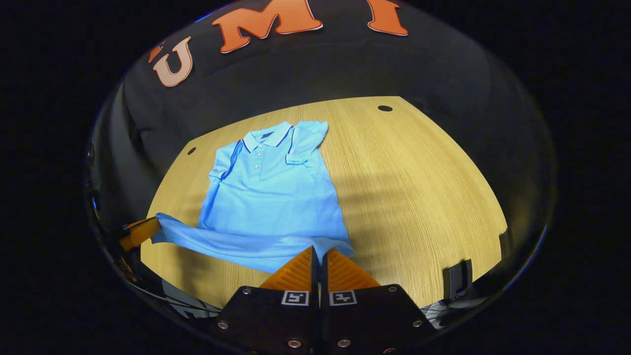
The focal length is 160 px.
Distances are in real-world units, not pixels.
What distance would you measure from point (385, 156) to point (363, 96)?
41.4cm

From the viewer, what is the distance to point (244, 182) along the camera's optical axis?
32.8 cm

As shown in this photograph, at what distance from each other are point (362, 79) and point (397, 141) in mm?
355

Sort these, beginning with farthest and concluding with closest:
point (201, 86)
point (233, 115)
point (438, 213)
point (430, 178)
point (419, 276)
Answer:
1. point (233, 115)
2. point (201, 86)
3. point (430, 178)
4. point (438, 213)
5. point (419, 276)

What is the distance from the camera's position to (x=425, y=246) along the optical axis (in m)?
0.183

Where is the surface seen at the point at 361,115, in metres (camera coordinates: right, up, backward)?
(0.146, 0.245, -0.458)

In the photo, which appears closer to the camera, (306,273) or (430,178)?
(306,273)

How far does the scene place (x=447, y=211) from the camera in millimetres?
208

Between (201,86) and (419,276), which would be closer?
(419,276)

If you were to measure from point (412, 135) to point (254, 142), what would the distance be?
452mm

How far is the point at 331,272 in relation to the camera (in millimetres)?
97

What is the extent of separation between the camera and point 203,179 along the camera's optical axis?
0.378m

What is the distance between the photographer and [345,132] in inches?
15.84

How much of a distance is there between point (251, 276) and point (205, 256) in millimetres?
117

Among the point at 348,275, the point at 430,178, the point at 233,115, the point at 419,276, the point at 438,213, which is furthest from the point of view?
the point at 233,115

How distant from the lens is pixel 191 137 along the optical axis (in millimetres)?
610

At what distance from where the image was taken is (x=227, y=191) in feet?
1.028

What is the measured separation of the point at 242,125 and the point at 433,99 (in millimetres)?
879

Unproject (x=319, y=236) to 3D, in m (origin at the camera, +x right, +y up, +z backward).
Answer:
(0.004, -0.095, -0.229)

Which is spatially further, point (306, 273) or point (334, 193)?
point (334, 193)

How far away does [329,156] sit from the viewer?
0.351 meters

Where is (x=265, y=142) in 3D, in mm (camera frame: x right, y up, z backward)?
(-143, 126, -418)

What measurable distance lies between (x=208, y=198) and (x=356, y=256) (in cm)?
32.4
